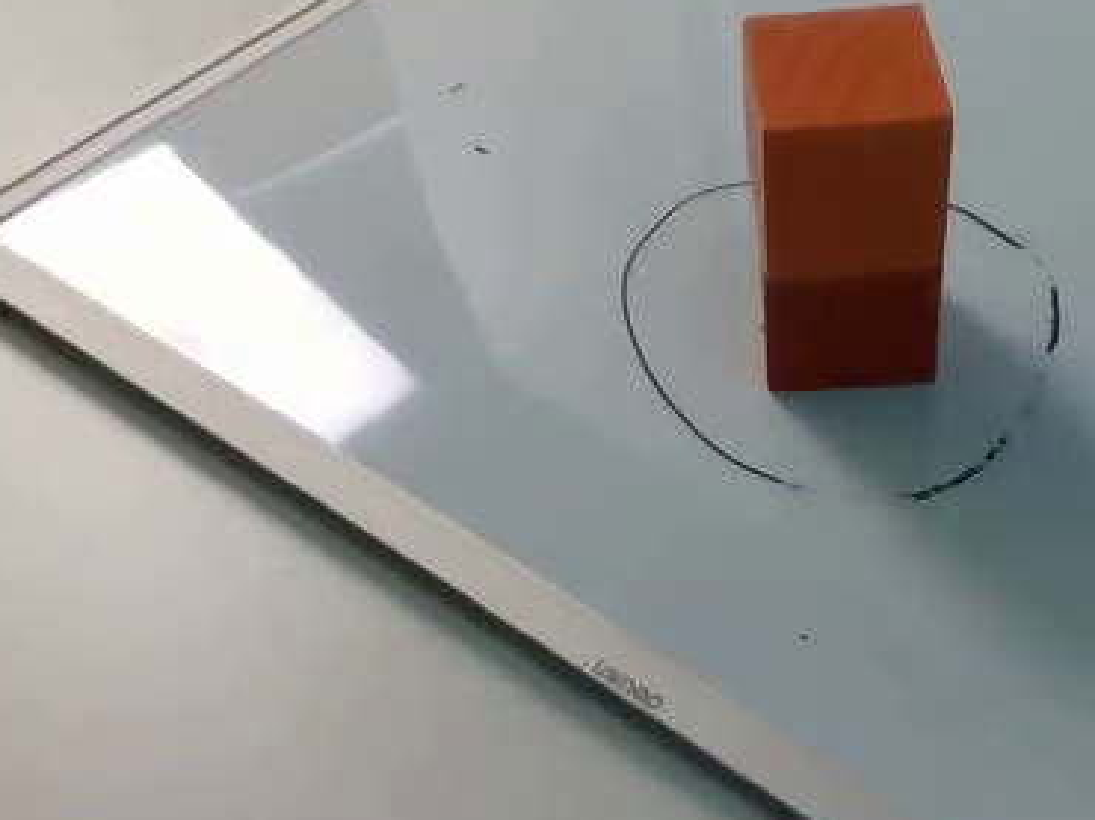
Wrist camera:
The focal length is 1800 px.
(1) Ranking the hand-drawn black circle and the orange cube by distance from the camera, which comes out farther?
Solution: Looks like the hand-drawn black circle.
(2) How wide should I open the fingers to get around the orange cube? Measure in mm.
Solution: Around 51 mm, I'd say.
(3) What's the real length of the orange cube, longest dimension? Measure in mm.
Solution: Maybe 105 mm.
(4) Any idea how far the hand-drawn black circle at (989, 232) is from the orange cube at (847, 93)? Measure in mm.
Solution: About 131 mm apart.
